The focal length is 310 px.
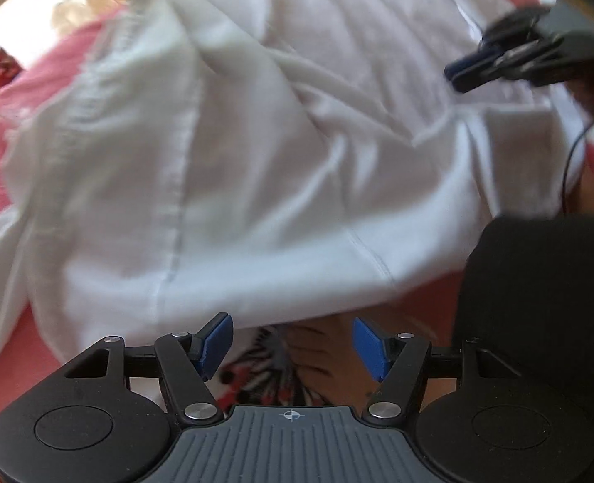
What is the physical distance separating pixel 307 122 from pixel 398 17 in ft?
0.63

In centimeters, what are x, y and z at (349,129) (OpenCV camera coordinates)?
(3.6, -7.7, 20.3)

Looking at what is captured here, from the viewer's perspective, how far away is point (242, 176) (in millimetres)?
186

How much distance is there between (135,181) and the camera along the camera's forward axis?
0.17 meters

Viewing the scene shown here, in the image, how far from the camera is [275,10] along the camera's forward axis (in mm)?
227

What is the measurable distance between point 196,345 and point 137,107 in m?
0.16

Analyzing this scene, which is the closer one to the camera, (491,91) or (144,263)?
(144,263)

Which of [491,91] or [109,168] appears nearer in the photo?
[109,168]

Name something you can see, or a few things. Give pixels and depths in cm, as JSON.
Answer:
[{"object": "white shirt", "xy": [217, 174], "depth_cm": 18.4}]

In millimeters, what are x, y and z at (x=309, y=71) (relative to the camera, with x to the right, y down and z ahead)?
(9, -127, 209)

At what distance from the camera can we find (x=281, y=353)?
20.0cm

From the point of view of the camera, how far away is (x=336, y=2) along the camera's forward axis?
0.796 feet

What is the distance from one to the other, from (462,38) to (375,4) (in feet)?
0.35

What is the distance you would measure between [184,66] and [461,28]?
309 mm

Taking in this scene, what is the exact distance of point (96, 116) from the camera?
162 mm

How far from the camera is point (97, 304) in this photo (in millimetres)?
158

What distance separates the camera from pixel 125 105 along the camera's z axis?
16.8 cm

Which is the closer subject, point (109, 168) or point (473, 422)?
point (473, 422)
